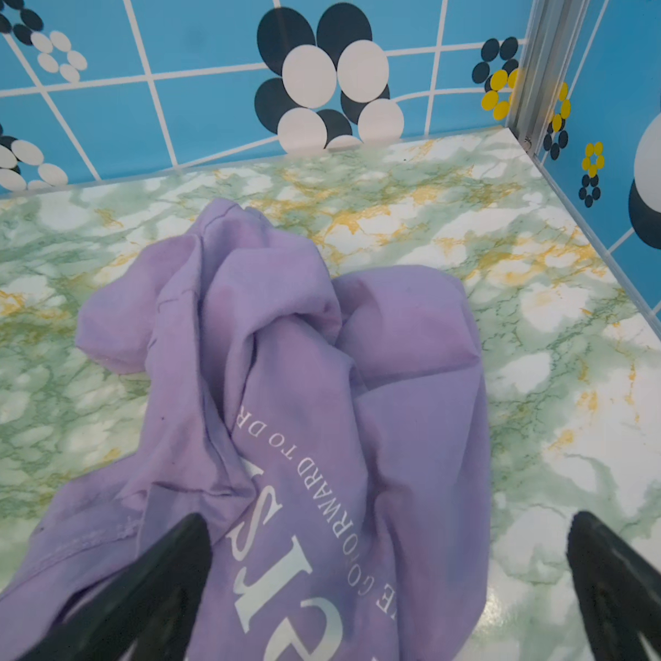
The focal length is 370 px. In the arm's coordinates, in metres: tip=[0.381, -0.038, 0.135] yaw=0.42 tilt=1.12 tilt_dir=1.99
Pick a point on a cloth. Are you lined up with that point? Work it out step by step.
Cloth: pixel (315, 432)
Going straight down, the gripper lands at: (381, 576)
Offset right in the picture: about -0.034 m
Offset up in the picture: about 0.056 m
Picture right, in the arm's axes = (cos(yaw), sin(yaw)) = (cos(0.42), sin(0.42)) = (0.913, 0.408)
Picture up, in the arm's axes = (-sin(yaw), cos(yaw)) = (-0.408, 0.913)
Move = offset right * picture right + offset up * picture up = -0.034 * (0.913, 0.408) + 0.056 * (-0.408, 0.913) = (-0.054, 0.037) m
Target = tip + move = (0.381, -0.038) + (-0.054, 0.037) = (0.327, -0.001) m
Length of the move = sqrt((-0.054)^2 + 0.037^2) = 0.065 m
Lined up (within 0.02 m)? 0.065 >= 0.02, so no
